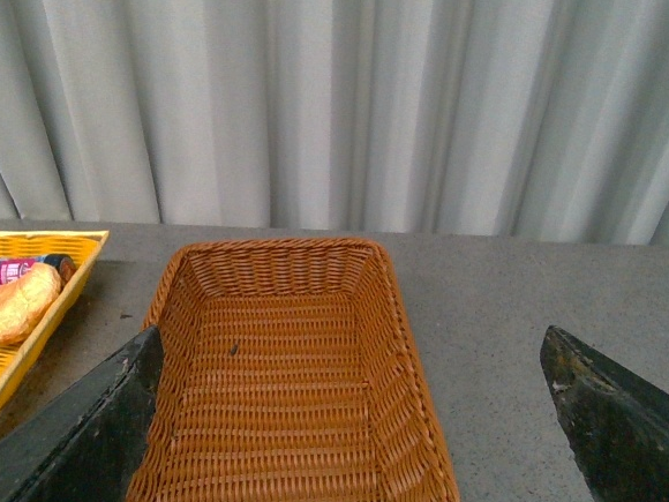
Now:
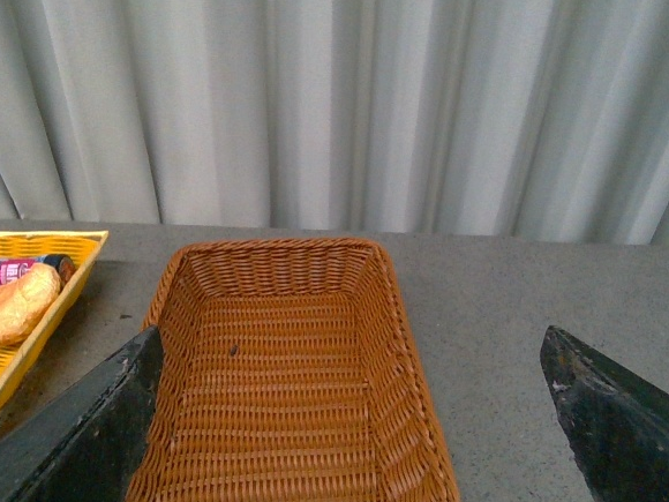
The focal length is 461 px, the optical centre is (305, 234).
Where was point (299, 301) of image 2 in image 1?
[299, 301]
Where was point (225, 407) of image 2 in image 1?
[225, 407]
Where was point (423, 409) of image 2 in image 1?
[423, 408]
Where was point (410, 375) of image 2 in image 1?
[409, 375]
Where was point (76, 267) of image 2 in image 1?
[77, 266]
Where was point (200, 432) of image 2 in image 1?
[200, 431]
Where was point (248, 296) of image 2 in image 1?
[248, 295]
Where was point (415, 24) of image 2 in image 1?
[415, 24]
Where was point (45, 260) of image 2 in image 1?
[46, 259]
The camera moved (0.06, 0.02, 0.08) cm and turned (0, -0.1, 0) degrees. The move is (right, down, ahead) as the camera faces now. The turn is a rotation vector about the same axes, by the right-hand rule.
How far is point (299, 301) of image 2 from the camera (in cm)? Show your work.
Match in image 1: (299, 301)
Lens distortion: small
Without the rotation = (299, 301) rotated by (0, 0.1, 0) degrees = (300, 301)
Shift in x = 300 − 299 = 1 px, too small to triangulate
Depth ≈ 52.8 cm
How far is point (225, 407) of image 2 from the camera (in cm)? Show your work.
Match in image 1: (225, 407)
Lens distortion: small
Without the rotation = (225, 407) rotated by (0, 0.1, 0) degrees = (226, 407)
Shift in x = 226 − 225 = 1 px, too small to triangulate
Depth ≈ 39.8 cm
